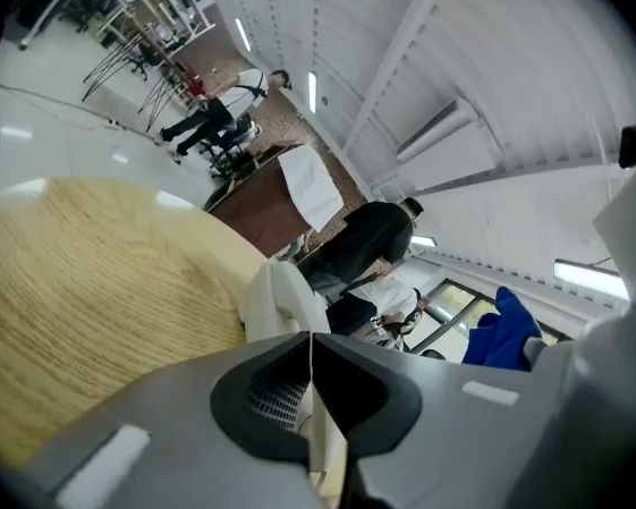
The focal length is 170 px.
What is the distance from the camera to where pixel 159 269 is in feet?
0.410

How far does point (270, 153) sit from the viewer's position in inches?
57.06

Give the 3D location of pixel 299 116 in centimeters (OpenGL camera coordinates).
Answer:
(-44.8, 374.3, -383.9)

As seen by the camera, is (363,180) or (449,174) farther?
(363,180)

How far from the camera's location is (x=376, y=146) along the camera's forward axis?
3.122 m

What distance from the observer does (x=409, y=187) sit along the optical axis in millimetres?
2961

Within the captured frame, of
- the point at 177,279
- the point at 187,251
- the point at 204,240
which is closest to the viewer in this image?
the point at 177,279

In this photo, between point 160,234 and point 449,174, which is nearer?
point 160,234

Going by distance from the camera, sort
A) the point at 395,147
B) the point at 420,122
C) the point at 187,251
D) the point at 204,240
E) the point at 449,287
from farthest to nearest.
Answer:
the point at 449,287 > the point at 395,147 > the point at 420,122 > the point at 204,240 > the point at 187,251

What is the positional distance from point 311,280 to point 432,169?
2.160 meters

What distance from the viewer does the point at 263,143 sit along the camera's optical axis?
3.876 m

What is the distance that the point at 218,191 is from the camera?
5.097 feet

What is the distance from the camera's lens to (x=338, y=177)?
423.1cm

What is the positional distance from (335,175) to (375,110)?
1.976 m

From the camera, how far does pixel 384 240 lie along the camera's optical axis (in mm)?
1127

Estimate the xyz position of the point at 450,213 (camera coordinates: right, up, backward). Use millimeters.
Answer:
(2287, 691, -2510)

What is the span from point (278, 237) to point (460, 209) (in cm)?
287.7

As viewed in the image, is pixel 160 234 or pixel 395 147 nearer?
pixel 160 234

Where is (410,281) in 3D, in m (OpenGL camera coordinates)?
(2.170, -0.636, -3.726)

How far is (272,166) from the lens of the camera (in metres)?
0.813

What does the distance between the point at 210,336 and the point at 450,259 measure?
4.261 meters

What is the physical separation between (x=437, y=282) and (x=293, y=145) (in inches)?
153.74

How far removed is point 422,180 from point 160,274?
2929 mm
